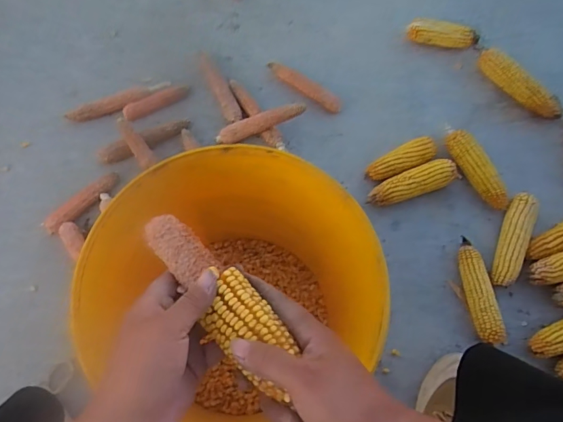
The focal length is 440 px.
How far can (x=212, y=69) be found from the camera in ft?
2.903

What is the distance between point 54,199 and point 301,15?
639 mm

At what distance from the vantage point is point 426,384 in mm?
685

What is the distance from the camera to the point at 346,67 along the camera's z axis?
3.007ft

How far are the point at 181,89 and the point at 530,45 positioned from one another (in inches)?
30.07

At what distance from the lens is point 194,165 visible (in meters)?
0.478

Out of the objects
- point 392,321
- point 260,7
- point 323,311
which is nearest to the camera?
point 323,311

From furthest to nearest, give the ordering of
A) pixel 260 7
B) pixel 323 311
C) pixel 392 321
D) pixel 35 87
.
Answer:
pixel 260 7 > pixel 35 87 > pixel 392 321 > pixel 323 311

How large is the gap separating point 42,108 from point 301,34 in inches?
21.42

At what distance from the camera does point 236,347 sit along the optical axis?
11.64 inches

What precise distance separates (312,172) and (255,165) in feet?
0.221

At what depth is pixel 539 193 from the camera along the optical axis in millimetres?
840

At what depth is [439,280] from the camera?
30.26 inches

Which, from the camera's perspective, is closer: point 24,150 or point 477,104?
point 24,150

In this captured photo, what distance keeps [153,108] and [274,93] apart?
0.786 feet

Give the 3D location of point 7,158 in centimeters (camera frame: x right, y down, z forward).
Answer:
(-50.2, -9.6, 80.8)

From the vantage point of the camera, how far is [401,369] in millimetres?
711

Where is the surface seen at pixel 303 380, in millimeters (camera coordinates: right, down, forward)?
(14, 106, 276)

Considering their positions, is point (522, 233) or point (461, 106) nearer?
point (522, 233)

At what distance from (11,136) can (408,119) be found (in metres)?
0.763

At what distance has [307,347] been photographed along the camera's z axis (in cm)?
30.4

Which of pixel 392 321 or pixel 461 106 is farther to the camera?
pixel 461 106

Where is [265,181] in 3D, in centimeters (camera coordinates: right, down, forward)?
(-1.9, -3.6, 53.5)
